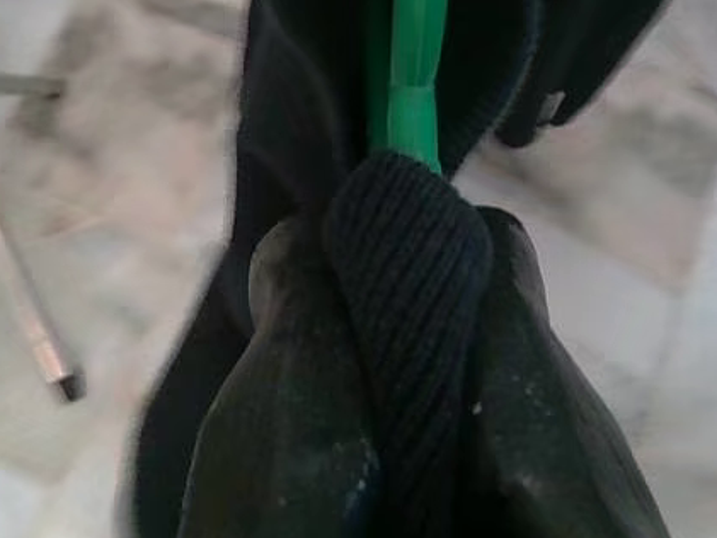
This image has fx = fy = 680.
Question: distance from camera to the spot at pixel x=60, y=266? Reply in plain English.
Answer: The depth is 795 mm.

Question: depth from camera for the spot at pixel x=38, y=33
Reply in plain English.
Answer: It's about 935 mm away.

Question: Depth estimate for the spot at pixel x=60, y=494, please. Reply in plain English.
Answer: Around 699 mm.

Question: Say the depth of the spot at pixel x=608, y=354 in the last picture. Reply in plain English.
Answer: 775 mm.

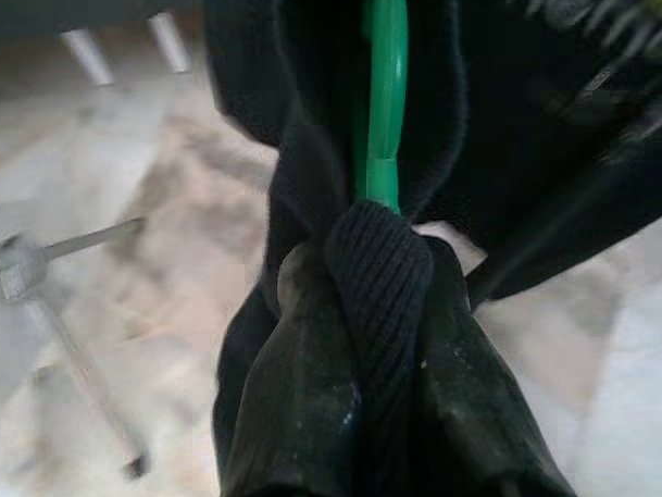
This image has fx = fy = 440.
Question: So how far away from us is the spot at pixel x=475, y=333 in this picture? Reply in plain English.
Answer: 60 mm, roughly.

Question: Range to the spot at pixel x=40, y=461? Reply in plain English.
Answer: The depth is 658 mm.

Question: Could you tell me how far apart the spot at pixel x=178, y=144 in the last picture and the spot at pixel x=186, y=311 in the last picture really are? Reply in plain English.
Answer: Roughly 361 mm in a straight line.

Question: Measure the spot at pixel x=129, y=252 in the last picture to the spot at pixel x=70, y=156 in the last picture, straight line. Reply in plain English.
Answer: It's about 274 mm.

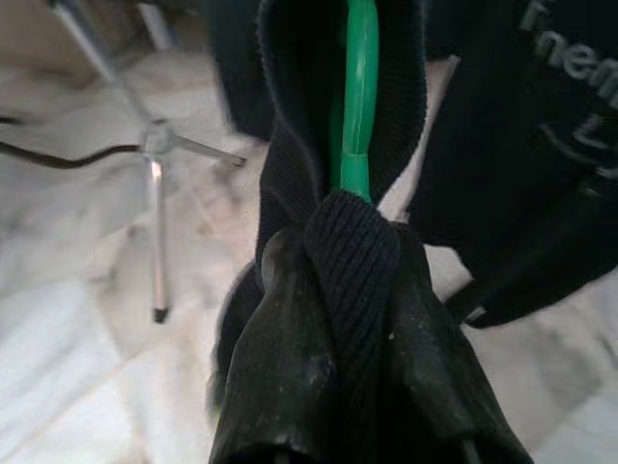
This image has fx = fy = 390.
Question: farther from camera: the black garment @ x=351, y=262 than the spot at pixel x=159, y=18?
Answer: No.

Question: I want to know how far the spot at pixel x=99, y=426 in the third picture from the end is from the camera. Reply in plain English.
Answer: Close to 726 mm.

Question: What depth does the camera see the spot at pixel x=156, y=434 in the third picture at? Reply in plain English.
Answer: Around 658 mm.

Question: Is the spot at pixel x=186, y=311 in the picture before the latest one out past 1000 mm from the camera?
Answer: No.

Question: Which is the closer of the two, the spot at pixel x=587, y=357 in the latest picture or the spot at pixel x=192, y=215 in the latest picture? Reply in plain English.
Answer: It's the spot at pixel x=587, y=357 in the latest picture.

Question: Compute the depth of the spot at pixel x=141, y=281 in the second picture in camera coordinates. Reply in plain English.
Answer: It's about 776 mm away.

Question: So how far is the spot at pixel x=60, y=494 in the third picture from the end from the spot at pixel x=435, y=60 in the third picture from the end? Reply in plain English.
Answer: Estimated: 740 mm.

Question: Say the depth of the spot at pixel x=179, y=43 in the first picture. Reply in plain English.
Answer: 922 mm, roughly.

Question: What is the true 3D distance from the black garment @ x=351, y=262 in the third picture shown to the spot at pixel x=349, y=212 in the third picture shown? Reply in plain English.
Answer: My estimate is 10 mm.

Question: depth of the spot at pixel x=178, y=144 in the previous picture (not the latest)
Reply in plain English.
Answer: About 895 mm.

